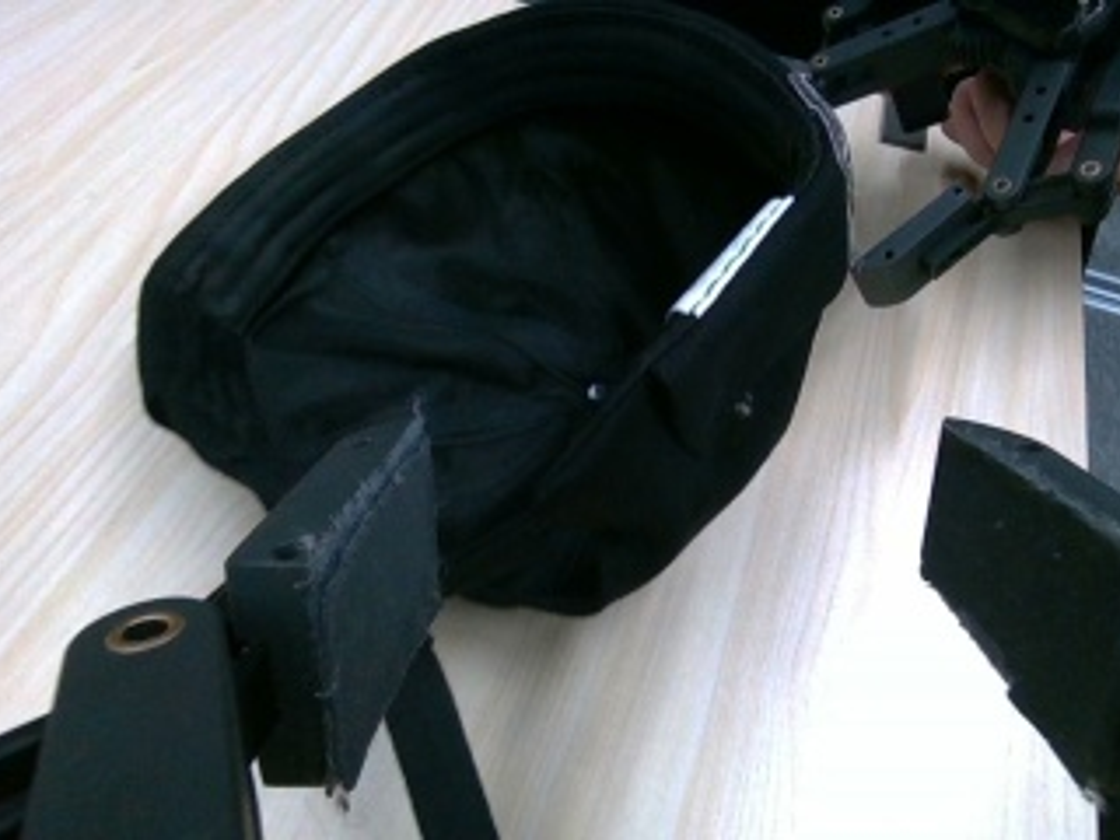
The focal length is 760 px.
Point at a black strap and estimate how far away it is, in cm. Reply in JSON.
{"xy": [449, 799], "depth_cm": 18.9}
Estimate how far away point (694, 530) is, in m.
0.183
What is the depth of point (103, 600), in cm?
21.2
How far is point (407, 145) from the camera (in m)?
0.270
